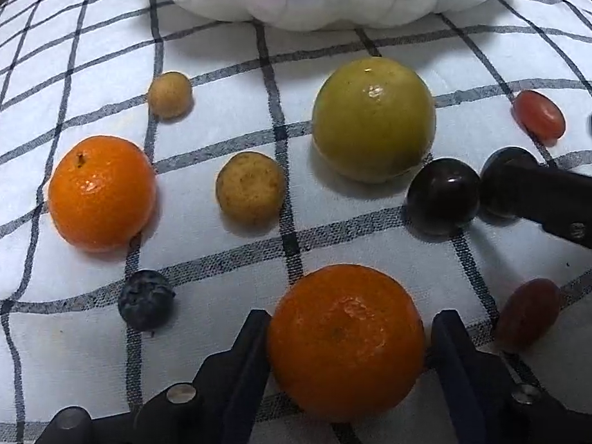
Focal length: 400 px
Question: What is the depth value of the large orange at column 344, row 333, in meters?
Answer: 0.094 m

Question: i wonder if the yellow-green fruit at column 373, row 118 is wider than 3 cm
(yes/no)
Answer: yes

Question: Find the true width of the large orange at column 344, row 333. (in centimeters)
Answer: 4.2 cm

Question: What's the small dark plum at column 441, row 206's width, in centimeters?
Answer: 2.6 cm

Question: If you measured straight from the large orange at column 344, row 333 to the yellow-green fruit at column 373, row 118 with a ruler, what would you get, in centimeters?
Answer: 7.2 cm

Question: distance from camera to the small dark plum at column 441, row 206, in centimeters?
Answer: 13.5 cm

